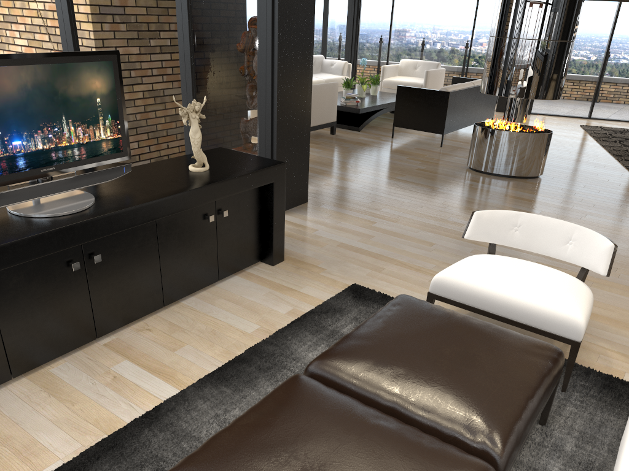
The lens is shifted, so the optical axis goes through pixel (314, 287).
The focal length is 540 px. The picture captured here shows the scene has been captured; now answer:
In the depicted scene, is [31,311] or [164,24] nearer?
[31,311]

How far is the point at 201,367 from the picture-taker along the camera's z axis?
9.23 feet

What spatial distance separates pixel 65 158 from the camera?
107 inches

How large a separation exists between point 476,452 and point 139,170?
2585mm

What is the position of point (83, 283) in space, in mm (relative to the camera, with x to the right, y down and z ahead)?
(-1181, -19, 2777)

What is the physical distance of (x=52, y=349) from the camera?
2.74m

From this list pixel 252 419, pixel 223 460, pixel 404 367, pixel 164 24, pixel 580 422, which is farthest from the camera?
pixel 164 24

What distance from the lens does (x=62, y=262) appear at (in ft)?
8.67

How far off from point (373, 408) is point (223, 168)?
2135mm

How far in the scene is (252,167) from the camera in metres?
3.54

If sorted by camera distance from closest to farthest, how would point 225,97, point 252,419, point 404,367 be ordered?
point 252,419, point 404,367, point 225,97

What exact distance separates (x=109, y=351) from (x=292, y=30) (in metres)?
2.96

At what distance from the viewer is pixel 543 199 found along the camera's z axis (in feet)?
18.7

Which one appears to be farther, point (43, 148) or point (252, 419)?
point (43, 148)

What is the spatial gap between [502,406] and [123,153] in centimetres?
233

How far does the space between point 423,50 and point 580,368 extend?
1053cm

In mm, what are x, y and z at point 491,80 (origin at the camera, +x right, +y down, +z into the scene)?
(1983, -2332, 6090)

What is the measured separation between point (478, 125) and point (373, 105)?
255cm

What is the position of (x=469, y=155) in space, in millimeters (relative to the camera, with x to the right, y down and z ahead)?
(1895, -1614, 6626)

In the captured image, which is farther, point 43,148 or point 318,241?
point 318,241

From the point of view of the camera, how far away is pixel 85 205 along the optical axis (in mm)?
2710

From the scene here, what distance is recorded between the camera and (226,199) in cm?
345

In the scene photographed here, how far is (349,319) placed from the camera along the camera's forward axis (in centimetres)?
328
